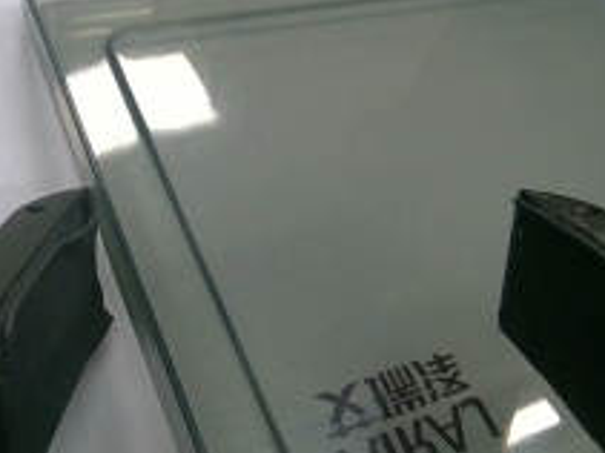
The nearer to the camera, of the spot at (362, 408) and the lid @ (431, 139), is the spot at (362, 408).
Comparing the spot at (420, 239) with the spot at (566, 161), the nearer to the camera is the spot at (420, 239).
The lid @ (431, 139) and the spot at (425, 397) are 6 cm apart.
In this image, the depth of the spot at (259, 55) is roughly 14 cm.
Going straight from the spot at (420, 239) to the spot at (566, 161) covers 6 cm.
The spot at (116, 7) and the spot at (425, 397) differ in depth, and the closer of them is the spot at (425, 397).
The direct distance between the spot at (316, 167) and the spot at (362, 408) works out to 5 cm.
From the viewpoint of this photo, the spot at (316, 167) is 12 cm away.
